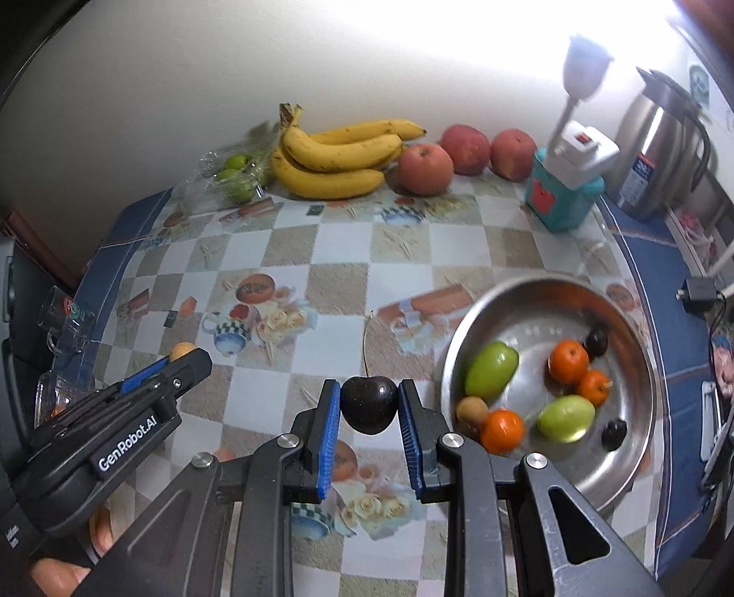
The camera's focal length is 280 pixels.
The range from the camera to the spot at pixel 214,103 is 0.34 m.
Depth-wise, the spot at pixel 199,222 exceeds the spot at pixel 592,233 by 0.11 m.
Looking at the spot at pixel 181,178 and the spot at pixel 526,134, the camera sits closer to the spot at pixel 526,134.
